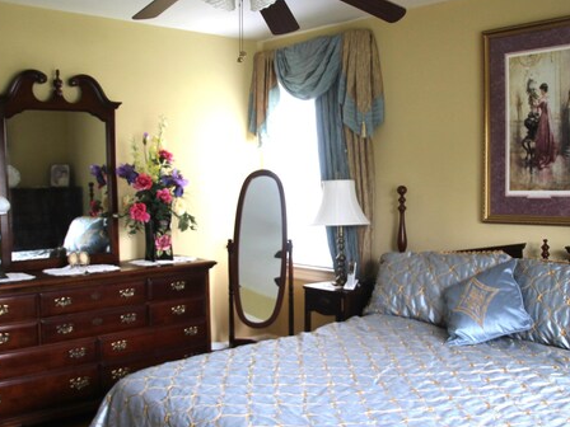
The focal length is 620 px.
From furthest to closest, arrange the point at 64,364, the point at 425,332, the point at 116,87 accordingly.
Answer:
the point at 116,87 > the point at 64,364 > the point at 425,332

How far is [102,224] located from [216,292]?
45.2 inches

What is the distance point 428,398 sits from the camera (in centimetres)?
227

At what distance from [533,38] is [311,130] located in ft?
6.24

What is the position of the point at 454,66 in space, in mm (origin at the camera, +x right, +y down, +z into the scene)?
(1048, -907, 3788)

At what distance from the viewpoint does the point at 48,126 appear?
406 cm

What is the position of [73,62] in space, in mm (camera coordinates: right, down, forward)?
(-1385, -990, 4198)

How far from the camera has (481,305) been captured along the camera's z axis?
296 cm

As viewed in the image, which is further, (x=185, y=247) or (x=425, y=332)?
(x=185, y=247)

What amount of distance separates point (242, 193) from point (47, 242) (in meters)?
1.48

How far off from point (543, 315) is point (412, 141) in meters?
1.56

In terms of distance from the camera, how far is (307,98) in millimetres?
4559

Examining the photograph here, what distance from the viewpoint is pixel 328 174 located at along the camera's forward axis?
4.47m

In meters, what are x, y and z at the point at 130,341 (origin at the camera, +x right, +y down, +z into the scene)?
(-0.96, 0.80, 3.96)

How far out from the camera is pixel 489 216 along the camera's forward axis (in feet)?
11.9

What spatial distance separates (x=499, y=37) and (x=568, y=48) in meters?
0.42

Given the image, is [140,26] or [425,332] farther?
[140,26]

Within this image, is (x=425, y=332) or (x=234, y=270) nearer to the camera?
(x=425, y=332)

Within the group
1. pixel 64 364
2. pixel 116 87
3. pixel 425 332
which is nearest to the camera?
pixel 425 332

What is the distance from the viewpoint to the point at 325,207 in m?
4.00

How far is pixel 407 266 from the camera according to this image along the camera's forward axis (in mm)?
3567

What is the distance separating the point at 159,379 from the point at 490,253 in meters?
1.87

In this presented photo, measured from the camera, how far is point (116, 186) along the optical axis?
4346mm
